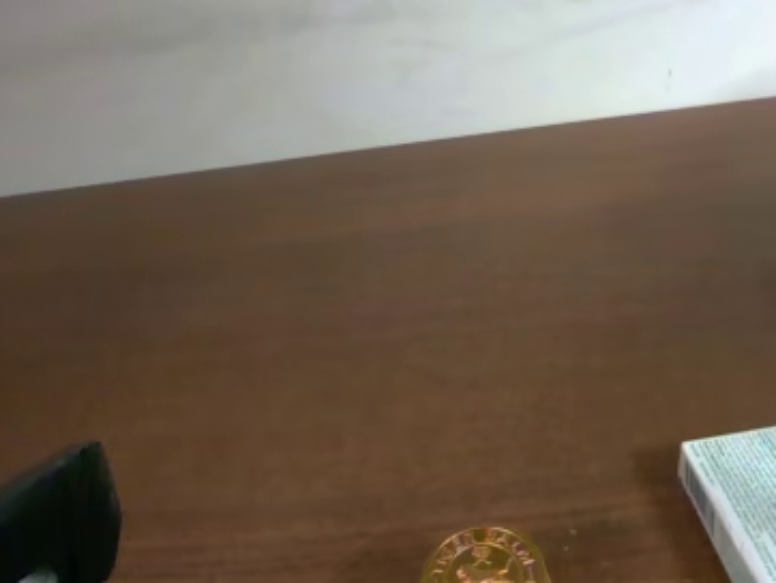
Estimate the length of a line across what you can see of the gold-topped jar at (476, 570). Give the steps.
Real span ≈ 3.7 cm
Opposite edges: (423, 570), (547, 570)
Span in pixels = 547 - 423 = 124 px
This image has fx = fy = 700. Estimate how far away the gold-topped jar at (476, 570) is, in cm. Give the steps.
Depth = focal length * real span / span in pixels = 700 * 3.7 / 124 = 20.9 cm
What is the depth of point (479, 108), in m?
0.608
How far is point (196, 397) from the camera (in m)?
0.372
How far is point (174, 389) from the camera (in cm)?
38.2
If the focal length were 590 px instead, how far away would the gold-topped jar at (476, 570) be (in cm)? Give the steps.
Depth = focal length * real span / span in pixels = 590 * 3.7 / 124 = 17.6 cm
